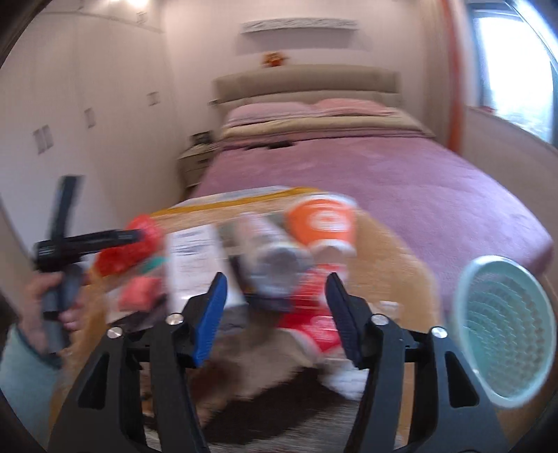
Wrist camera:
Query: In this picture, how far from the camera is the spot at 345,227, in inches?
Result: approximately 9.9 in
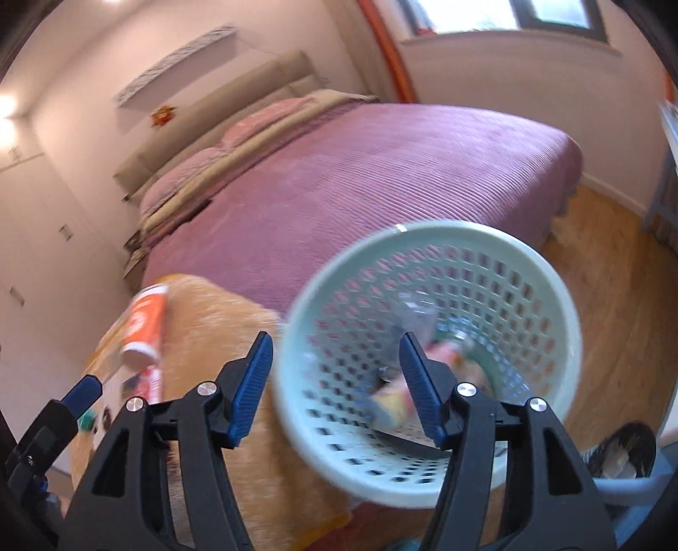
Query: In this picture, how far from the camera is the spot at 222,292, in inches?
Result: approximately 13.2 in
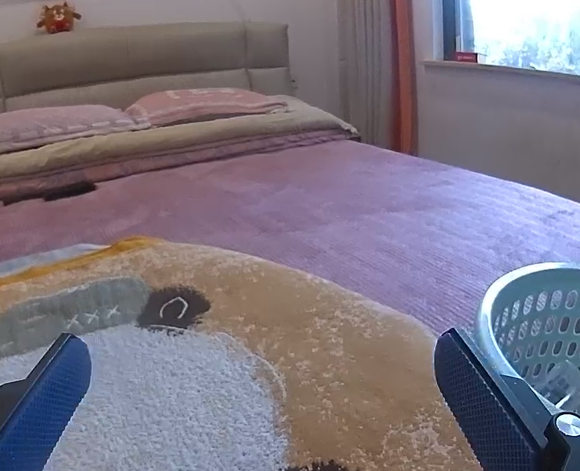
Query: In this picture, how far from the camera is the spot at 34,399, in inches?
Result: approximately 2.9 in
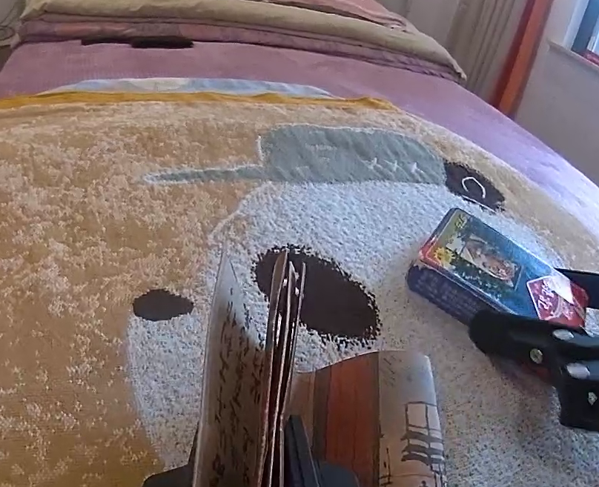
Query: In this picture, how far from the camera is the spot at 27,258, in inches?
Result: approximately 6.2 in
